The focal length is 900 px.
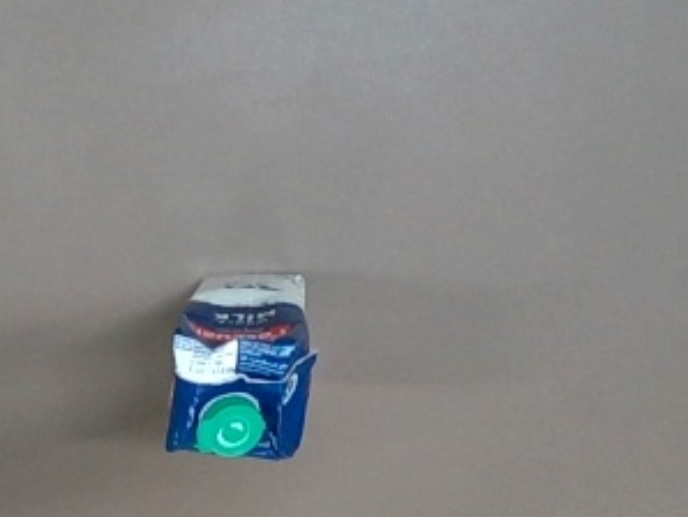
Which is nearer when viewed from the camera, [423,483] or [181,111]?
[181,111]

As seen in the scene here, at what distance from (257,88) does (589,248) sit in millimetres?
262

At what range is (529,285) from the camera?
65.9 centimetres

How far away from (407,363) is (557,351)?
0.358 feet

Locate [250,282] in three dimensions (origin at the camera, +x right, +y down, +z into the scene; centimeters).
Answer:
(-6.5, 1.7, 61.3)

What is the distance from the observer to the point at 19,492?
63.2 cm

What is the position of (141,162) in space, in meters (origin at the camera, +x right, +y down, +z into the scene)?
(-0.141, -0.067, 0.613)

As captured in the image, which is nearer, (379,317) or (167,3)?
(167,3)

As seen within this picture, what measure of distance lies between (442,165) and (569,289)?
129 mm

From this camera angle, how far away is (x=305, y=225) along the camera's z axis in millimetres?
633

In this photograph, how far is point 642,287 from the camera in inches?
26.37

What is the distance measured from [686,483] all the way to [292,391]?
0.37 meters

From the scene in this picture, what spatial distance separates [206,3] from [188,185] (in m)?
0.12

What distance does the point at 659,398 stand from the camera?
0.68 m

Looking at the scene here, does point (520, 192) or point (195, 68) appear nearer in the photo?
point (195, 68)

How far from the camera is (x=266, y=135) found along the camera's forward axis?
621mm

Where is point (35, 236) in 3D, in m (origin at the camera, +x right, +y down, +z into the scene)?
(-0.217, -0.016, 0.610)

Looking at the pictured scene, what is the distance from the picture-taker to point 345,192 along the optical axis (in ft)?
2.08

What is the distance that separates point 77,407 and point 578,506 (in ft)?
1.24

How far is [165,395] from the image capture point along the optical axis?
63.6 cm

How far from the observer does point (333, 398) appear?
652mm
